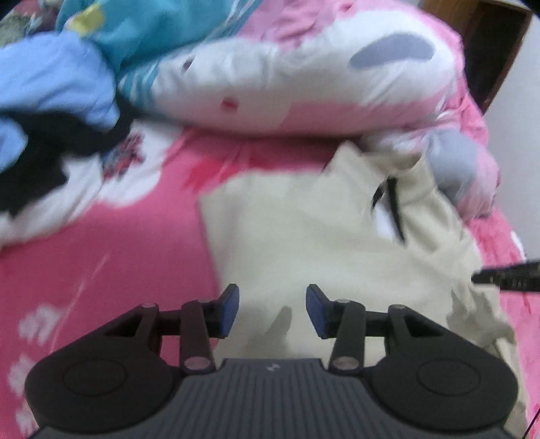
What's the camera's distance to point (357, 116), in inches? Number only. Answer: 13.3
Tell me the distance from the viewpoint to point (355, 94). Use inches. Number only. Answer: 11.6
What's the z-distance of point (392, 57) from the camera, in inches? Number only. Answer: 10.5
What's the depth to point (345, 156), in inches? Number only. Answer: 13.2
